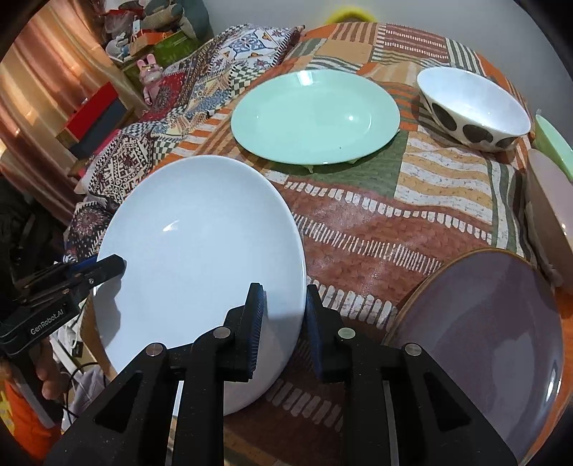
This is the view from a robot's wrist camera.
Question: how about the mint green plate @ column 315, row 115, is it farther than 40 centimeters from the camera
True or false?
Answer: false

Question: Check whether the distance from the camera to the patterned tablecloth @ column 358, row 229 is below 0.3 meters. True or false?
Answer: true

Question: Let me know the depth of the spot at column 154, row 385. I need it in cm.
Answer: 4.7

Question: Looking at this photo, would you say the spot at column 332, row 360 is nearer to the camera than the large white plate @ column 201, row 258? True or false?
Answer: true

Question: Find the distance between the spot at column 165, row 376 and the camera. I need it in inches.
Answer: 2.2

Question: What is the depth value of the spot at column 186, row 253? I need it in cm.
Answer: 15.6

